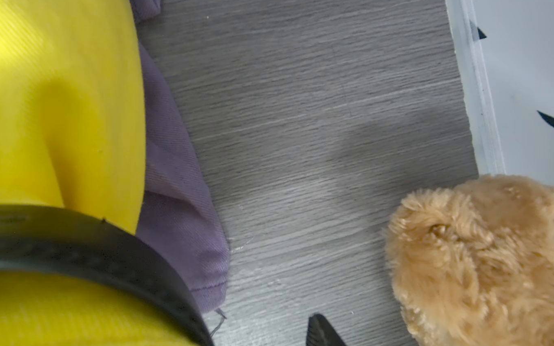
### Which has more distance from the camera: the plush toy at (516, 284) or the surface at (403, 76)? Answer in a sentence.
Of the surface at (403, 76) and the plush toy at (516, 284), the one farther from the camera is the surface at (403, 76).

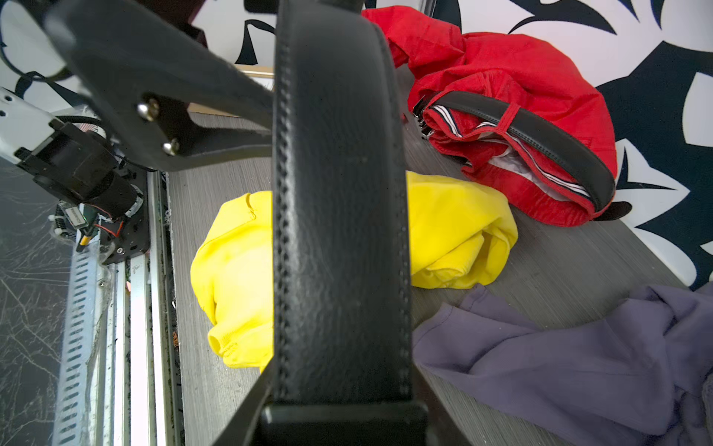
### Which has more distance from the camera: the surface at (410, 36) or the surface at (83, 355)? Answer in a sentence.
Of the surface at (83, 355) and the surface at (410, 36), the one farther from the camera is the surface at (410, 36).

